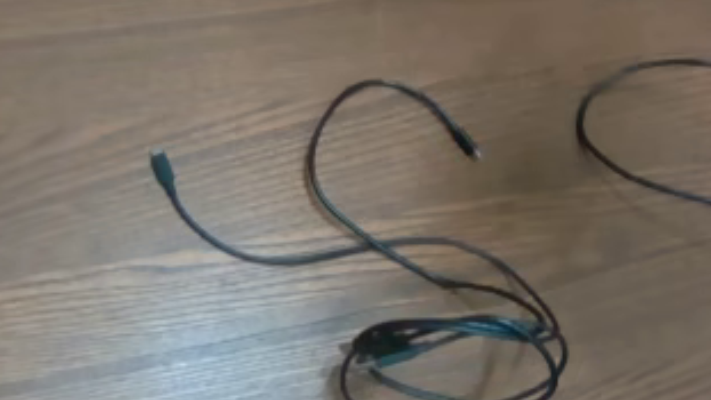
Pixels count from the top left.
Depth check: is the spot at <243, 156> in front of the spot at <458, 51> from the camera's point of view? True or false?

true

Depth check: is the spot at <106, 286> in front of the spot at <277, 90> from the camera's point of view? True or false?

true

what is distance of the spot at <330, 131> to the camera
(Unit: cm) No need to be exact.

63

